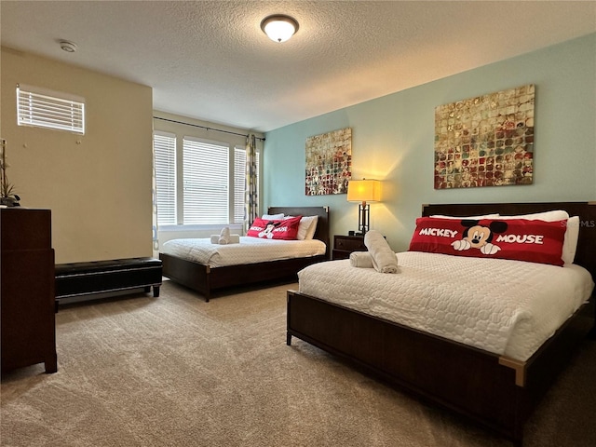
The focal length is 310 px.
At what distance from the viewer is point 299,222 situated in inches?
197

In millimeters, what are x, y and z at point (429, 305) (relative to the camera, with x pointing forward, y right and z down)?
(1638, 689, 431)

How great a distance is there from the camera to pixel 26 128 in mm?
3266

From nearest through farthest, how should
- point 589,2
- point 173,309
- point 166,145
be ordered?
1. point 589,2
2. point 173,309
3. point 166,145

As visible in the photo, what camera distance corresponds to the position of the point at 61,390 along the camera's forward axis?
5.99 ft

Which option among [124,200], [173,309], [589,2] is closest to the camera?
[589,2]

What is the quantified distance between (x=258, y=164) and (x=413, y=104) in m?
3.28

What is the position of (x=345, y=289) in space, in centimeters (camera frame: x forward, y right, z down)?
(204, 31, 43)

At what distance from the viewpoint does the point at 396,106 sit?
4176 mm

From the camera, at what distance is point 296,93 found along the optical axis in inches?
167

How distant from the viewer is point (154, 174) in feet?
16.5

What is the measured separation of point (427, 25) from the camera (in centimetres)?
264

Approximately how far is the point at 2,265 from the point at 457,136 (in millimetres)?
4179

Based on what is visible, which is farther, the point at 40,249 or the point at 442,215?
the point at 442,215

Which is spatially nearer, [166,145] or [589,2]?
[589,2]

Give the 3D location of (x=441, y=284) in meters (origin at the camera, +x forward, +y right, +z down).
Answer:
(1.70, 0.78, 0.33)

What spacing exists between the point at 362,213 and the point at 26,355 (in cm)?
370

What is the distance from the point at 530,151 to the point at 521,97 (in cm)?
55

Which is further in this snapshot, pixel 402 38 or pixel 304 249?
pixel 304 249

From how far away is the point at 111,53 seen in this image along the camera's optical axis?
3.18m

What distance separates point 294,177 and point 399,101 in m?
2.24

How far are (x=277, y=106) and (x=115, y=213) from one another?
272 centimetres

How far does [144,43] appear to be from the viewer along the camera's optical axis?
297 cm
